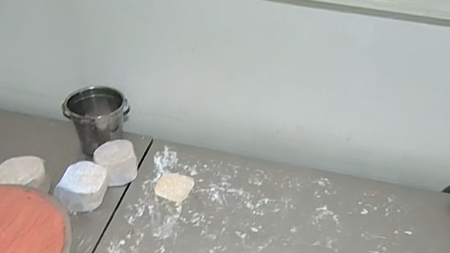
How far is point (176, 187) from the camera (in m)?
0.757
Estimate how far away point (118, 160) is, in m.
0.713
